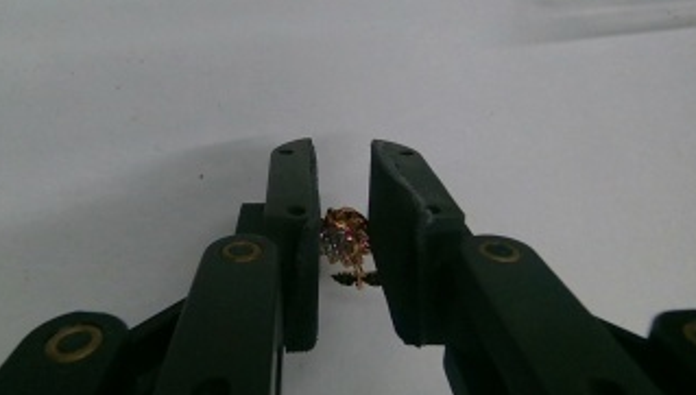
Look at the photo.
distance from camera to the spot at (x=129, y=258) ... 4.2 in.
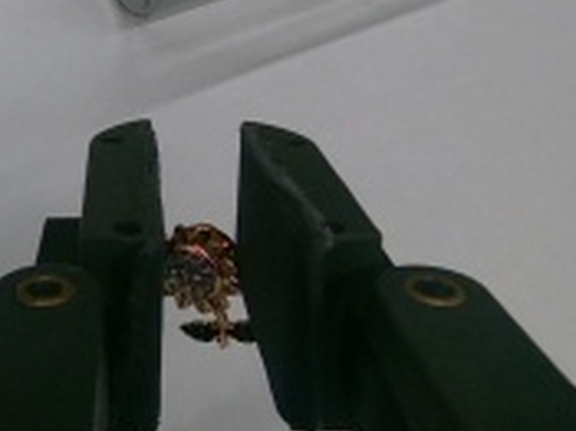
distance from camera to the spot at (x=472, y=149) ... 8.5 in.
